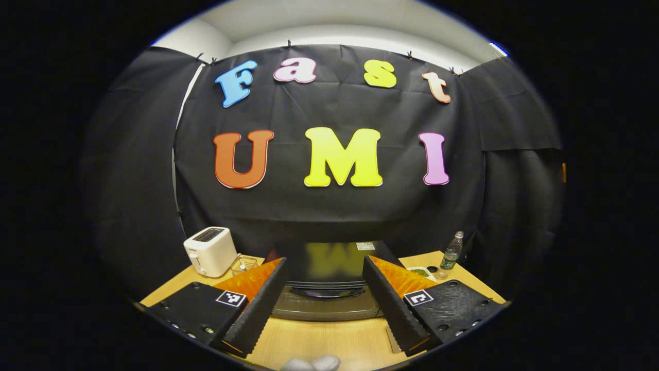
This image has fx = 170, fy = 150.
Query: The white toaster at [210, 251] is how far from the surface at [410, 263] in m?
Result: 0.703
Query: Which is the more distant of the white toaster at [210, 251] and the surface at [381, 149]?
Result: surface at [381, 149]
Query: Find the distance between the surface at [309, 233] and the surface at [381, 149]. In m, please.
Result: 0.519
Query: Estimate the real-world distance between the surface at [350, 217] and the surface at [425, 209]. In m, please.
Result: 0.365
Query: The surface at [350, 217] and the surface at [205, 277]: which is further from the camera?
Result: surface at [350, 217]
